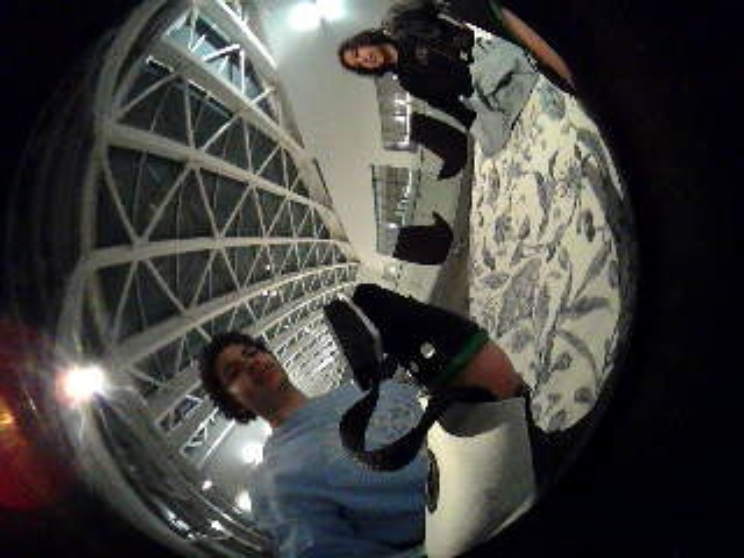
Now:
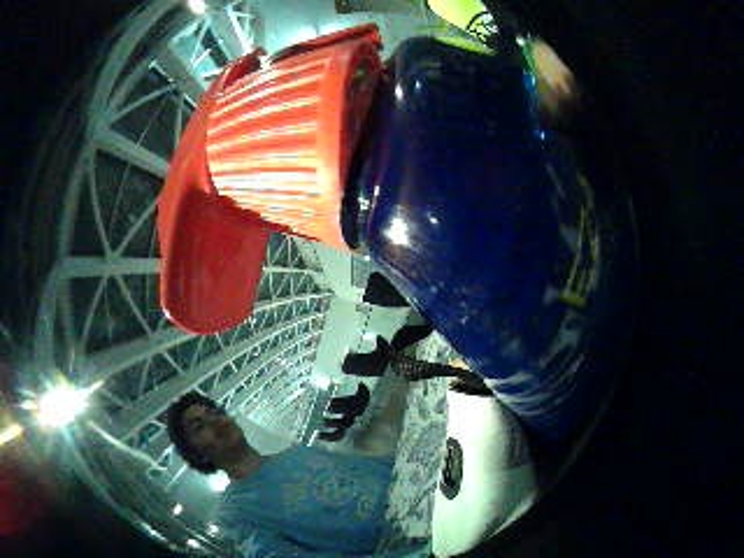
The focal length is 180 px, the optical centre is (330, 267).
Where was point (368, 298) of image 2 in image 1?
[398, 256]
